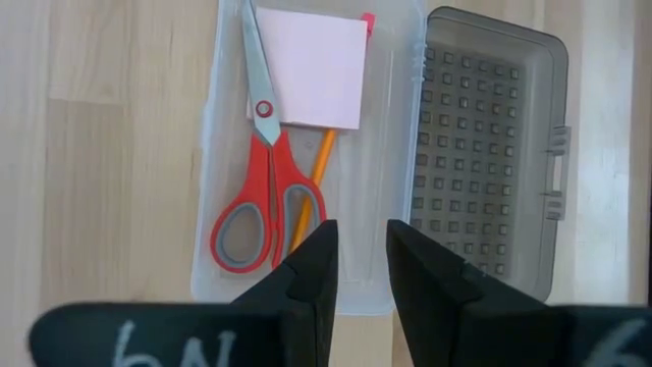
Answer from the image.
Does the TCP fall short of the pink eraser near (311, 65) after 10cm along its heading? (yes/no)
yes
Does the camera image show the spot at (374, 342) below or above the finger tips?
below
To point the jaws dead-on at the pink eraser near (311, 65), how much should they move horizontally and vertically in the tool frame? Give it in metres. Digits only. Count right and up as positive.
(-0.020, 0.051)
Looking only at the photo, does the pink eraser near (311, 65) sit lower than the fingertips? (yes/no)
no
